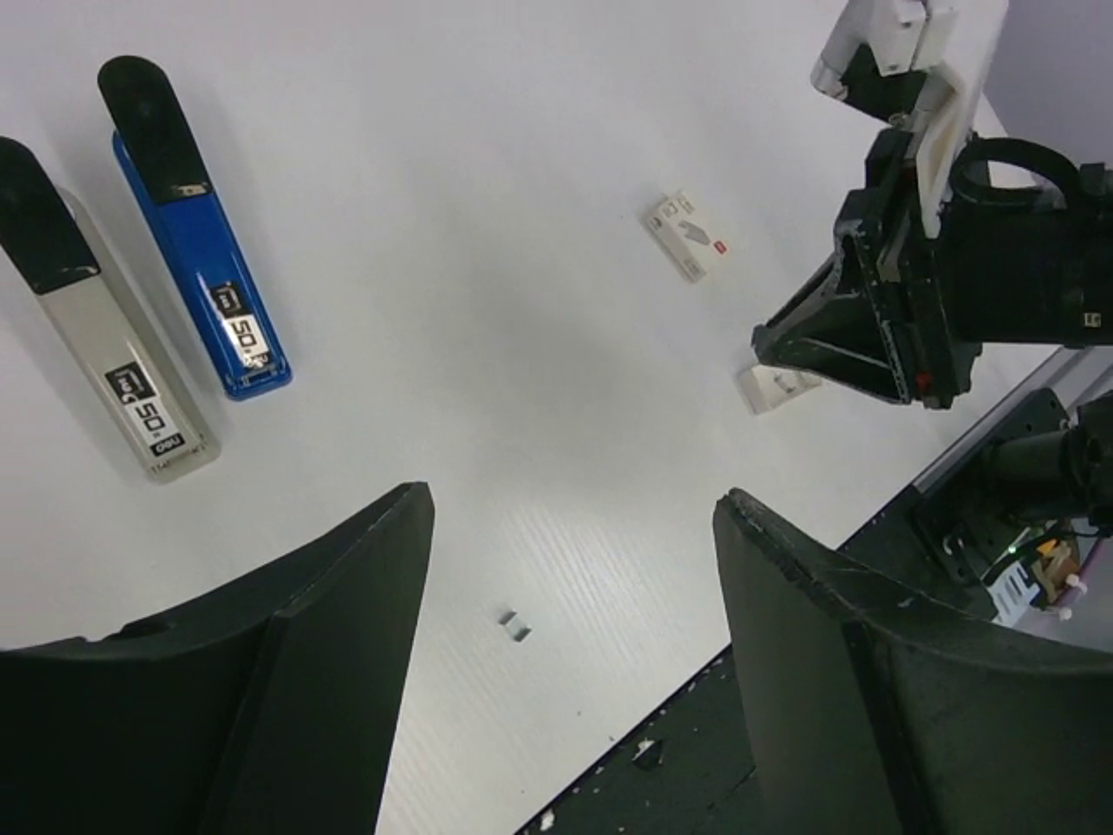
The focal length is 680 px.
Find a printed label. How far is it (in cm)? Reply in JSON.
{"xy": [129, 381], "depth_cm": 28.1}
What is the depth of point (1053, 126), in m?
0.640
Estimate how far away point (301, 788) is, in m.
0.082
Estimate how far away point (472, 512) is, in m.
0.365
